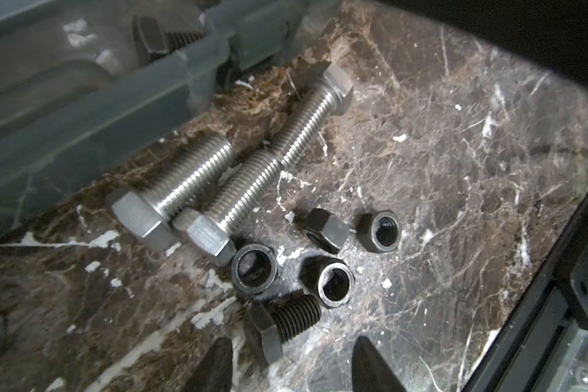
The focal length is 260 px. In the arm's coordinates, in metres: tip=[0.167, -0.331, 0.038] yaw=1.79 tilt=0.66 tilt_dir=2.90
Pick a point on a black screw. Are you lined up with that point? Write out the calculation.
Black screw: at (273, 327)
Where the gripper would land if lowered straight down: (282, 345)
Error right in the image ≈ -0.004 m
Error up in the image ≈ 0.007 m
Image right, in the arm's axes = (cos(yaw), sin(yaw)) = (cos(1.79), sin(1.79)) = (-0.217, 0.976)
Image up, in the arm's axes = (-sin(yaw), cos(yaw)) = (-0.976, -0.217)
Move = error right × image right + error up × image up = -0.004 × (-0.217, 0.976) + 0.007 × (-0.976, -0.217) = (-0.006, -0.005) m
Target = tip + move = (0.167, -0.331) + (-0.006, -0.005) = (0.161, -0.336) m
Length of the move = √((-0.006)² + (-0.005)²) = 0.008 m
Lined up (within 0.02 m)? 0.008 < 0.02, so yes
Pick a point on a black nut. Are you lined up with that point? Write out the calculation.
Black nut: at (378, 226)
Where the gripper would land if lowered straight down: (282, 345)
Error right in the image ≈ 0.060 m
Error up in the image ≈ 0.046 m
Image right, in the arm's axes = (cos(yaw), sin(yaw)) = (cos(1.79), sin(1.79)) = (-0.217, 0.976)
Image up, in the arm's axes = (-sin(yaw), cos(yaw)) = (-0.976, -0.217)
Move = error right × image right + error up × image up = 0.060 × (-0.217, 0.976) + 0.046 × (-0.976, -0.217) = (-0.058, 0.049) m
Target = tip + move = (0.167, -0.331) + (-0.058, 0.049) = (0.109, -0.282) m
Length of the move = √((-0.058)² + 0.049²) = 0.076 m
Lined up (within 0.02 m)? 0.076 ≥ 0.02, so no
